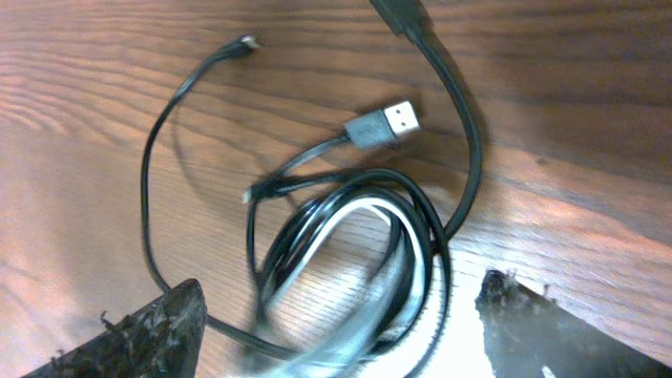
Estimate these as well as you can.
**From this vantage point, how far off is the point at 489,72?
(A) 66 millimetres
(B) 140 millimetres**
B

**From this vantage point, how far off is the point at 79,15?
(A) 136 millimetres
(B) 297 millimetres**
B

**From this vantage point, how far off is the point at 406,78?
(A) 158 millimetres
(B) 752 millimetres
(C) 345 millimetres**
A

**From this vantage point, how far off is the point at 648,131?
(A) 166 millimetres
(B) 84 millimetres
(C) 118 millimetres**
C

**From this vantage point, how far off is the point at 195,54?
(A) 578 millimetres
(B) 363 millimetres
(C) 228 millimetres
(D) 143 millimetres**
C

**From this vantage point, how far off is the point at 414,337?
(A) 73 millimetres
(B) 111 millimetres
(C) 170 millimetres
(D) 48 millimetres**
C

